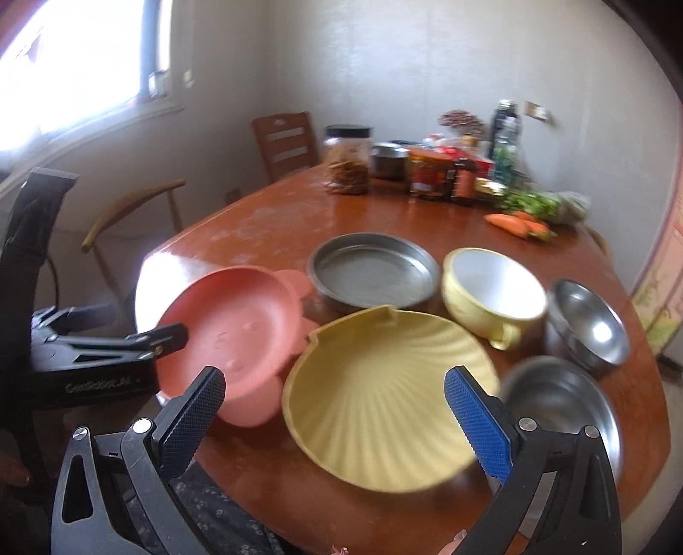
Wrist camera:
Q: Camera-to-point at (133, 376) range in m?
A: 0.097 m
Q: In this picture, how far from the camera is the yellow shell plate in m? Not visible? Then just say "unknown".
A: 0.189 m
